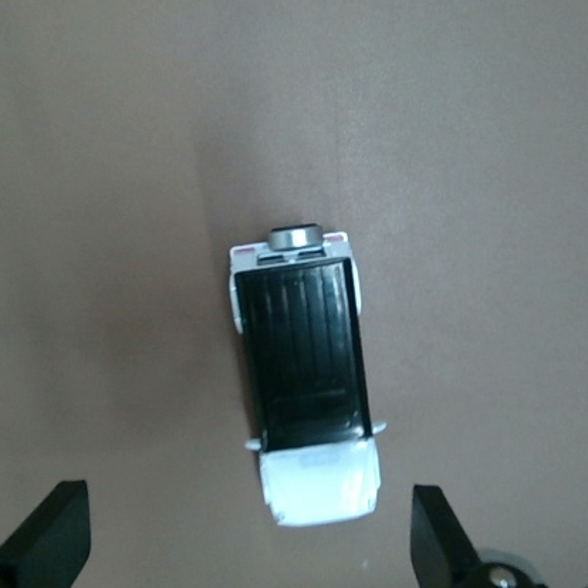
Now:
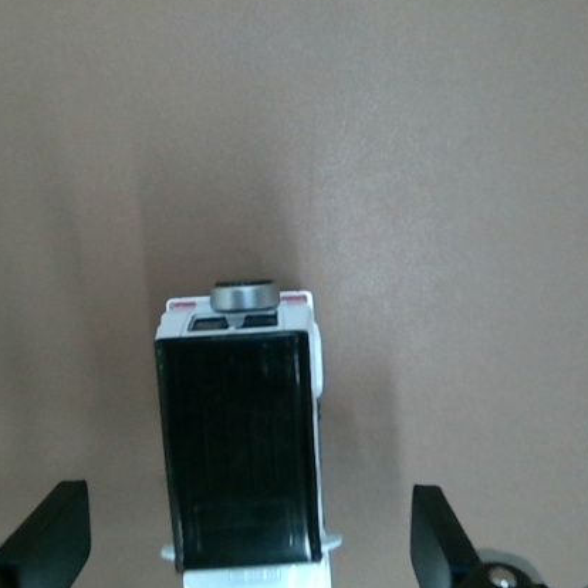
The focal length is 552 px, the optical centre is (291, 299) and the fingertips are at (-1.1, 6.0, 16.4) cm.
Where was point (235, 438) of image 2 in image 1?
[302, 339]
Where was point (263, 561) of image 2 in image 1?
[327, 442]
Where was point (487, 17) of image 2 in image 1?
out of view
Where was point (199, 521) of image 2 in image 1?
[277, 412]
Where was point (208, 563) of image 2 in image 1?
[285, 445]
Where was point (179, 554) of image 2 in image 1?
[264, 441]
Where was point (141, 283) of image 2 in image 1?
[204, 238]
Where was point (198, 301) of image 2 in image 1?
[256, 247]
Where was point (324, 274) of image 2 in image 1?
[354, 219]
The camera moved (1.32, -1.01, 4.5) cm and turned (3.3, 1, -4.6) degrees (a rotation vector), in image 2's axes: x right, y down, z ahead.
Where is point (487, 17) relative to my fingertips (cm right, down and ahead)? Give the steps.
In image 1: out of view, so can't triangulate
Depth by eye ≈ 19.0 cm
Right of the camera = (x - centre x) × depth / focal length = (487 - 291) × 19.0 / 552 = 6.7 cm
Down from the camera = (y - centre y) × depth / focal length = (17 - 299) × 19.0 / 552 = -9.7 cm
From the fingertips = (right, down, depth) - fingertips = (6.7, -9.7, 19.0) - (-1.1, 6.0, 16.4) = (7.8, -15.7, 2.6) cm
Would the fingertips close on that exact spot? no
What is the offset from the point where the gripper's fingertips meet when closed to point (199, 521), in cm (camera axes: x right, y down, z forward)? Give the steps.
In image 1: (277, 412)
Lens distortion: small
Corrected for the turn = (277, 412) rotated by (-3.3, -1, 4.6) degrees = (257, 444)
Parallax in y = 444 - 521 = -77 px
Pixels from centre = 444 - 299 = 145 px
Depth = (focal length × move down - pixels from centre × move ahead) / parallax = (552 × (-1.01) - 145 × 4.5) / (-77) = (-557.52 - 652.5) / (-77) = -1210.02 / (-77) = 15.7 cm
Right of the camera = (x - centre x) × depth / focal length = (199 - 291) × 15.7 / 552 = -2.6 cm
Down from the camera = (y - centre y) × depth / focal length = (521 - 299) × 15.7 / 552 = 6.3 cm
From the fingertips = (right, down, depth) - fingertips = (-2.6, 6.3, 15.7) - (-1.1, 6.0, 16.4) = (-1.5, 0.3, -0.7) cm
Would the fingertips close on that exact spot? yes
